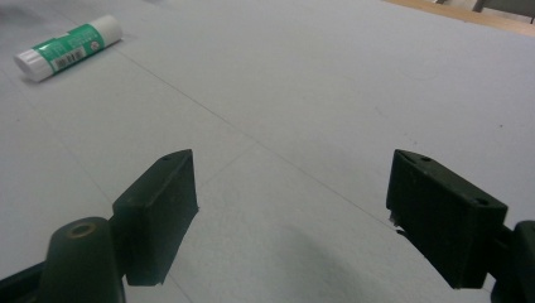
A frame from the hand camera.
* **the glue stick seen at [67, 48] estimated length (cm):** 9.8
* **the glue stick seen at [67, 48] z distance from camera (cm):** 24.8
